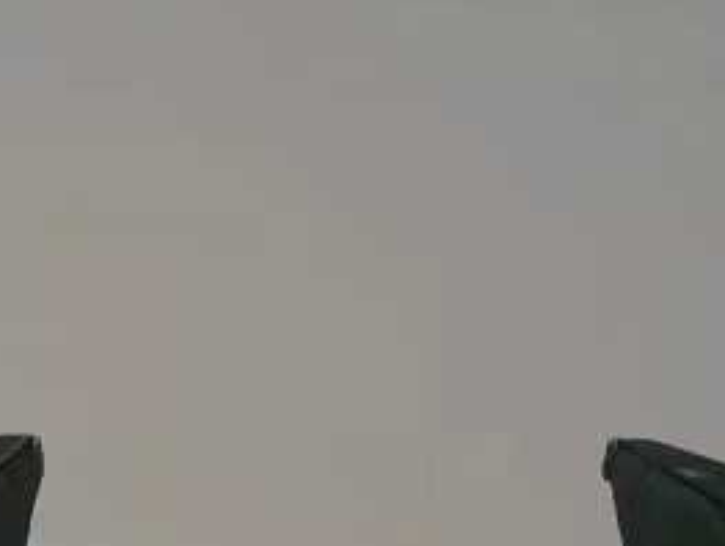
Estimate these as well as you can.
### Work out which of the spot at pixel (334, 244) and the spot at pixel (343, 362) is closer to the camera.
Looks like the spot at pixel (343, 362).

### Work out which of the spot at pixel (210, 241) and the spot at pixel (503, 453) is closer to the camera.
Looks like the spot at pixel (503, 453).

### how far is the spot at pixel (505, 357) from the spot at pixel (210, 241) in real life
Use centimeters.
Just about 8.3 centimetres.

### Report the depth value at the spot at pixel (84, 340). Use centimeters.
Close to 24.4 centimetres.

